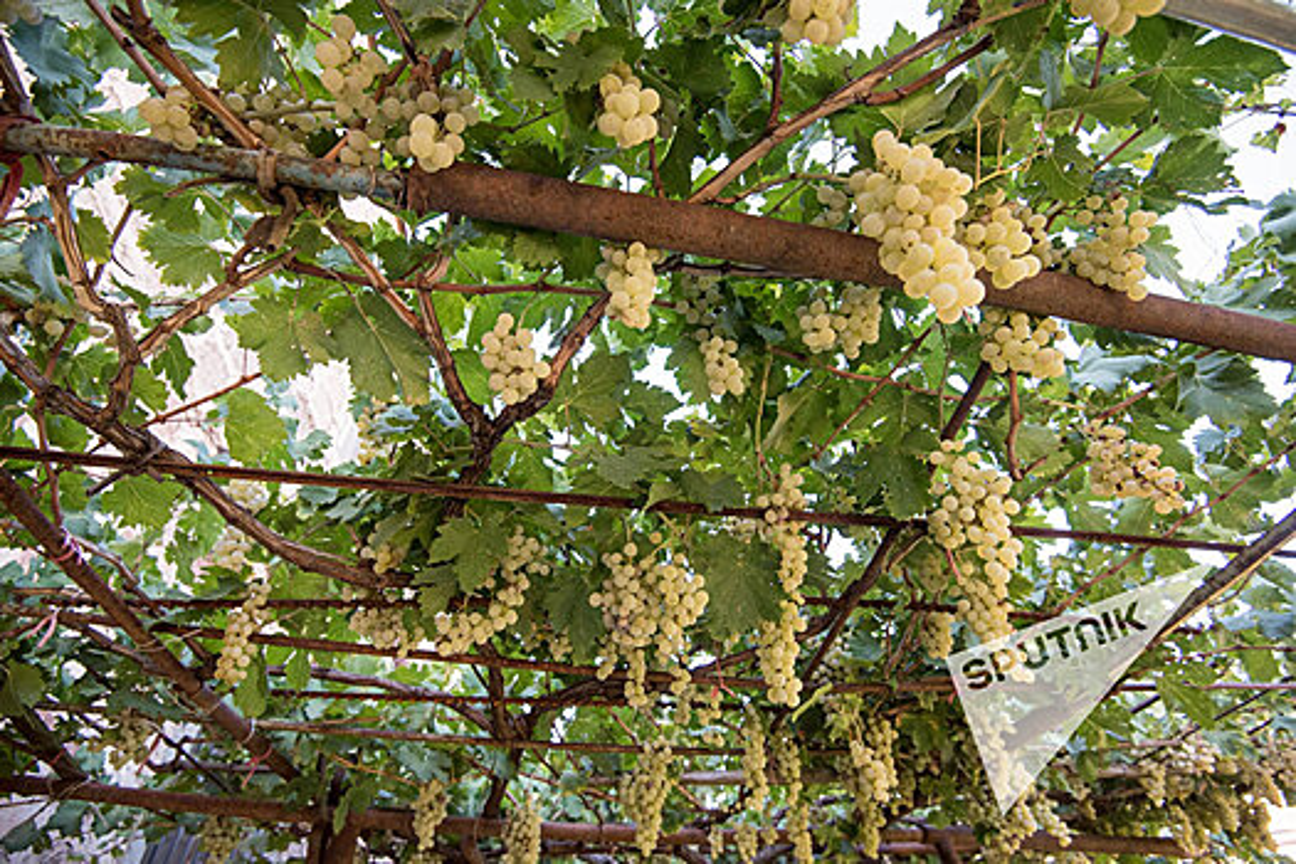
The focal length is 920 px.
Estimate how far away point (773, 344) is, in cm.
103.3
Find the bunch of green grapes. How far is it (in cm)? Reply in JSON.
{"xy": [978, 531], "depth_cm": 93.3}
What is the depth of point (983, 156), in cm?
82.0
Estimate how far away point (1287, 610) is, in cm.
156.6
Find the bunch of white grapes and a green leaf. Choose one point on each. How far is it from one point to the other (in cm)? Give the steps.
Bunch of white grapes: at (791, 581), depth ≈ 105.3 cm
Green leaf: at (383, 351), depth ≈ 86.4 cm
Difference across the image ≈ 48.0 cm
Depth difference = 105.3 - 86.4 = 18.9 cm
Distance = √(difference across the image² + depth difference²) = √(48.0² + 18.9²) = 51.6 cm
